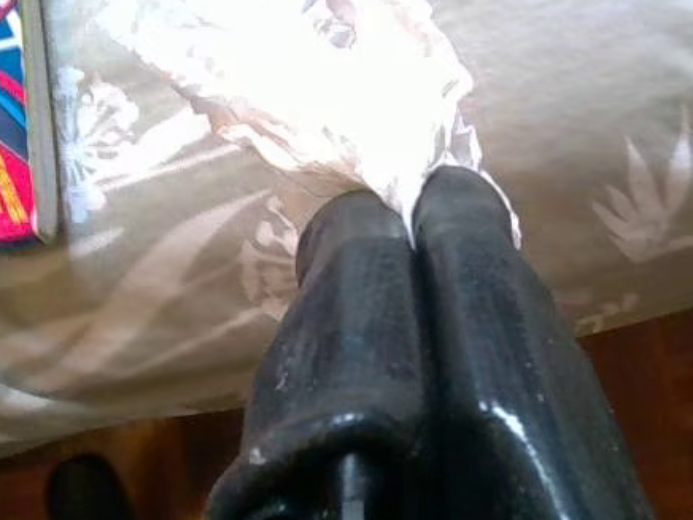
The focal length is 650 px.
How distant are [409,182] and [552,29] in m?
0.206

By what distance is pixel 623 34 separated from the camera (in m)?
0.259

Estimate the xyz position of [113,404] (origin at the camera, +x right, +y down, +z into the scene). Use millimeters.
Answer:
(-109, 68, 307)

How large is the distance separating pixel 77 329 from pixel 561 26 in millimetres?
244

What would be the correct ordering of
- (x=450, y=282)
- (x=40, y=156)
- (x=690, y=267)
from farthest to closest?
(x=690, y=267), (x=40, y=156), (x=450, y=282)

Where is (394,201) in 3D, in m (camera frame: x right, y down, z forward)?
(0.006, -0.008, 0.085)

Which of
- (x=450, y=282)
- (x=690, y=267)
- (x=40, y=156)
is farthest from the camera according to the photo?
(x=690, y=267)

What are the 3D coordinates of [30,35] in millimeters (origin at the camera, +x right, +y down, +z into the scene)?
(-126, -90, 262)

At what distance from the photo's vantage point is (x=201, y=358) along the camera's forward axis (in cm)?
30.0

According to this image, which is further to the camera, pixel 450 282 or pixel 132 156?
pixel 132 156

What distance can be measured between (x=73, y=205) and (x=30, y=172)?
0.021m

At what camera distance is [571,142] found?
0.265 m

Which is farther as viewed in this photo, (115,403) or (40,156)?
(115,403)

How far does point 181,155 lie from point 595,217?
0.181 m

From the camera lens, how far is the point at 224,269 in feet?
0.917

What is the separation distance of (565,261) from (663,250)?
47mm

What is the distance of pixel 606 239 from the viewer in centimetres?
28.3

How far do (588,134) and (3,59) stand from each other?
0.238 meters

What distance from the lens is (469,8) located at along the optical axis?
0.263 metres

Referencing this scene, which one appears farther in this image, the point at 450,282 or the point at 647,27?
the point at 647,27

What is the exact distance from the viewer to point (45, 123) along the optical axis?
25.9 cm

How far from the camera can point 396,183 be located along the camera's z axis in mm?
89

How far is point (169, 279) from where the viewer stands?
0.279 metres
